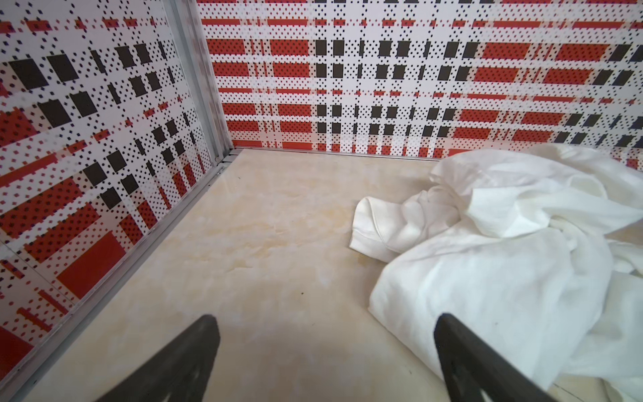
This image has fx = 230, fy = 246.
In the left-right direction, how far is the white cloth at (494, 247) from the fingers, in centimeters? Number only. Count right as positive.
+13.0

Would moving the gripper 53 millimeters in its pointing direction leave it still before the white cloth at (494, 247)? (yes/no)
Yes.

